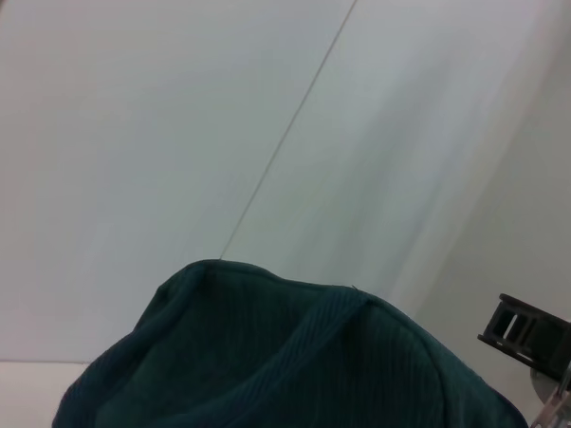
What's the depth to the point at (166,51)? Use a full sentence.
The camera sees the point at (166,51) at a depth of 49 centimeters.

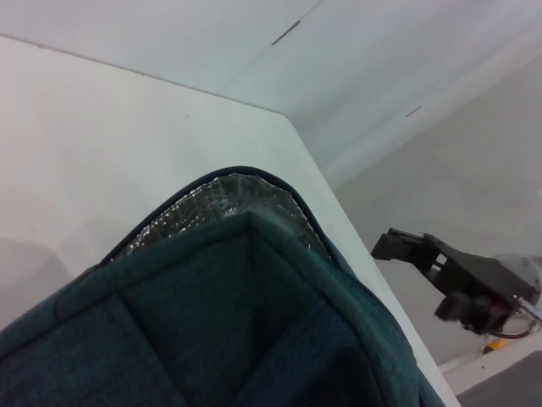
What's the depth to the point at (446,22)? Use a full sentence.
The camera sees the point at (446,22) at a depth of 83 centimeters.

